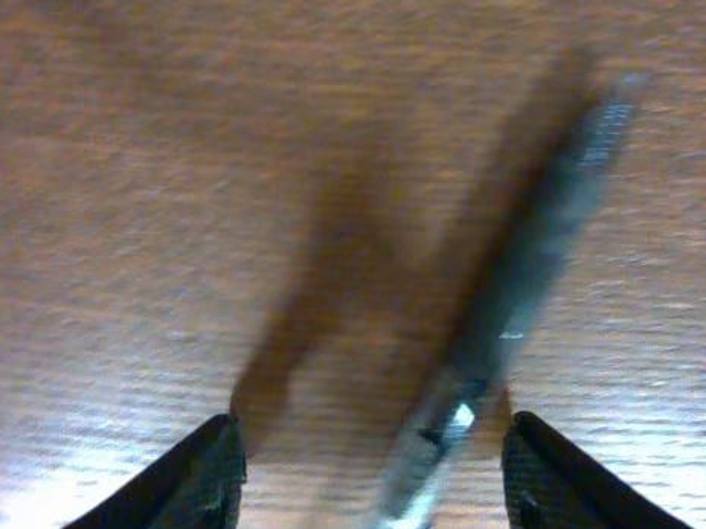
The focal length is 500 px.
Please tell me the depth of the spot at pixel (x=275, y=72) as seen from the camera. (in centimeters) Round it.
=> Estimated at 9 cm.
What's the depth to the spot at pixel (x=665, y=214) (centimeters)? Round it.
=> 9 cm, roughly.
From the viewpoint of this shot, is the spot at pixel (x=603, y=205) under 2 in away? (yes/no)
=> no
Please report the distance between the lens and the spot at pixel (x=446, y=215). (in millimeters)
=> 91 mm from the camera.
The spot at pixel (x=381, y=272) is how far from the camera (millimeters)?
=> The spot at pixel (x=381, y=272) sits about 93 mm away.
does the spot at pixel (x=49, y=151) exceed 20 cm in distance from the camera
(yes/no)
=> no
